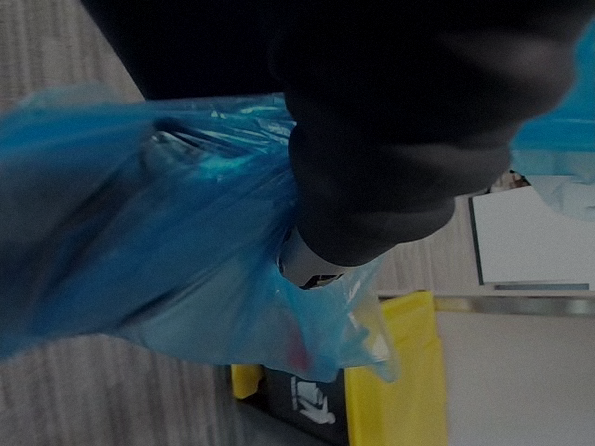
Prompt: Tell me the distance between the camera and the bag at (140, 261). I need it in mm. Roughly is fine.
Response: The camera is 120 millimetres from the bag at (140, 261).

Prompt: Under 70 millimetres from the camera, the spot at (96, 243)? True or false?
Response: False.

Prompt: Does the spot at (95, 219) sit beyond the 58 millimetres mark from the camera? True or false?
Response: True.

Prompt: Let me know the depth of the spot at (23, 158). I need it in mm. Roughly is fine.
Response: Around 114 millimetres.

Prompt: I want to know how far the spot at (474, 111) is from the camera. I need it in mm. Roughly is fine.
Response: It's roughly 46 millimetres from the lens.

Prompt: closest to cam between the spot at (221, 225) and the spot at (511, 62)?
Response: The closer one is the spot at (511, 62).

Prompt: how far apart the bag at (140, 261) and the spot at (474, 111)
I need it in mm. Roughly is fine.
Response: Straight line: 127 millimetres.

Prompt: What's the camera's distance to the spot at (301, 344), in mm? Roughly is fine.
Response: The depth is 153 millimetres.

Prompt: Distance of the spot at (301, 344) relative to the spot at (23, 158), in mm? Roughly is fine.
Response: The distance is about 151 millimetres.

